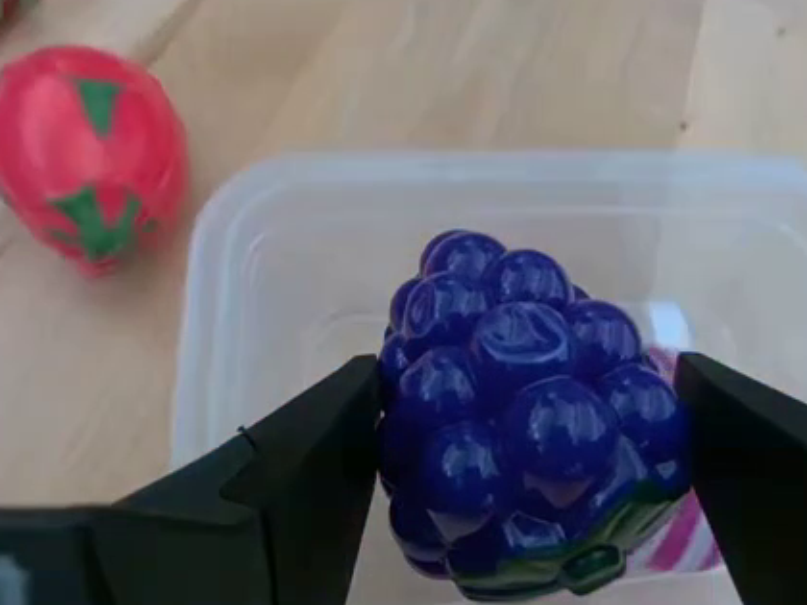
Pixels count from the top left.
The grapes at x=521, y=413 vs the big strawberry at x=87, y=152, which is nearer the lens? the grapes
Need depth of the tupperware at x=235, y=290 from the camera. about 0.132 m
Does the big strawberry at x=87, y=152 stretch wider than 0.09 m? no
